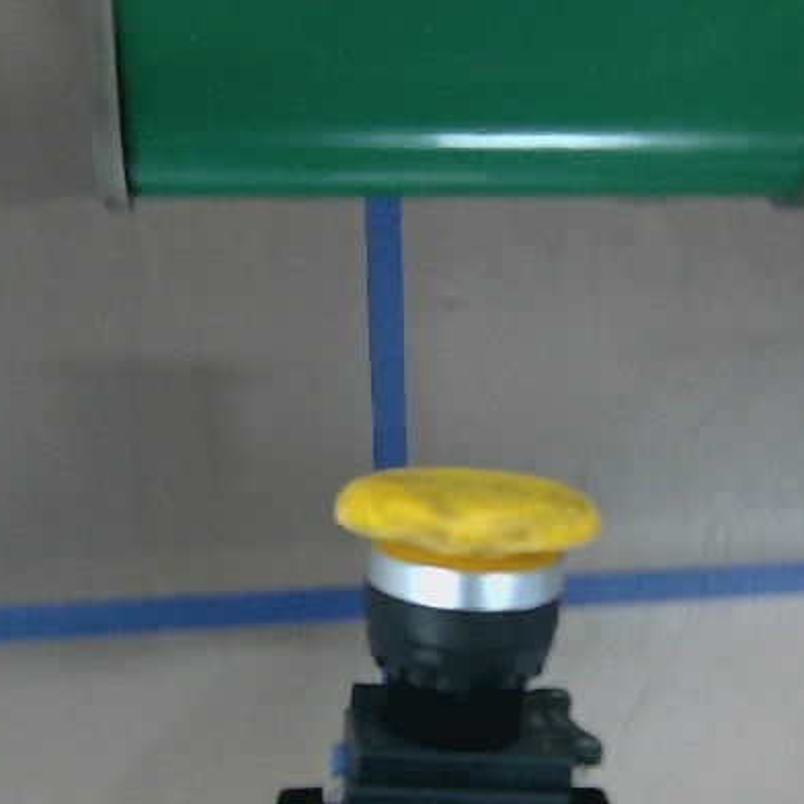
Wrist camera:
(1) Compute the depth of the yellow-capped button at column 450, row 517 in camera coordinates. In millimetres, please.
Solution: 140 millimetres
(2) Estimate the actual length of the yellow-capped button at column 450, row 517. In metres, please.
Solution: 0.042 metres
